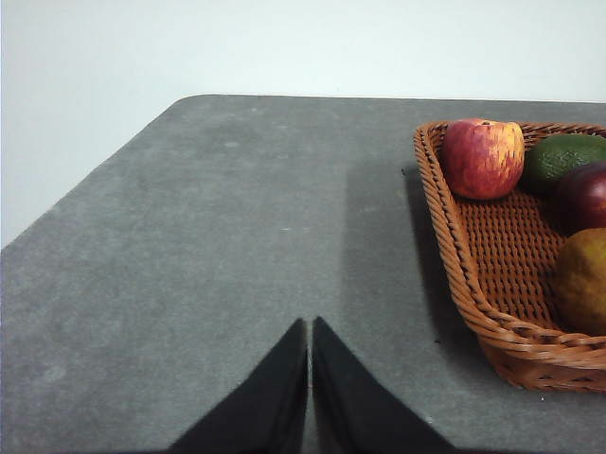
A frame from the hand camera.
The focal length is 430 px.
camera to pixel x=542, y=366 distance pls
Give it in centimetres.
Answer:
Roughly 21.3 centimetres.
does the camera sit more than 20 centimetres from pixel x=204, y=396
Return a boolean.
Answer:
True
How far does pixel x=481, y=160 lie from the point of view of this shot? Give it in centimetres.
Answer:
35.6 centimetres, roughly.
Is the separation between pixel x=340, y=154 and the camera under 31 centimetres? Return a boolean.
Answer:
False
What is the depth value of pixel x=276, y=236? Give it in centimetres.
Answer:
Estimated at 36.5 centimetres.
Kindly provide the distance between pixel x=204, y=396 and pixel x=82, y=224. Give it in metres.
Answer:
Looks like 0.223 metres.
